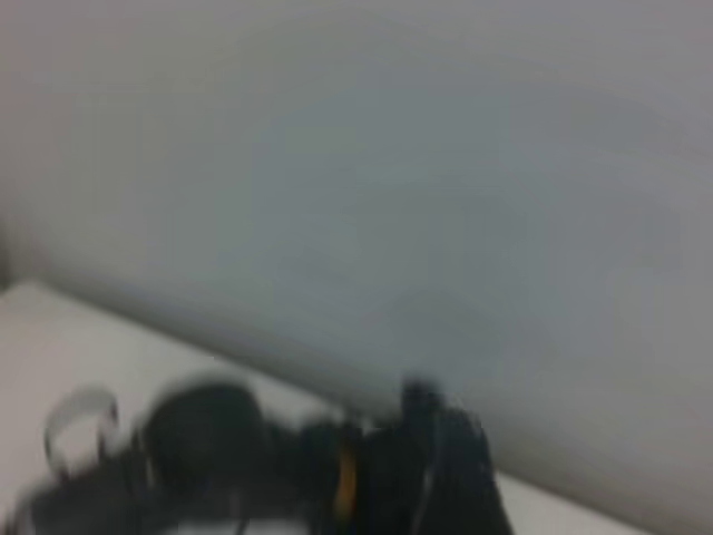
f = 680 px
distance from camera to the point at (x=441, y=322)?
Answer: 783mm
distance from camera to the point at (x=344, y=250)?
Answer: 778mm
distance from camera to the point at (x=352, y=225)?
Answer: 747mm
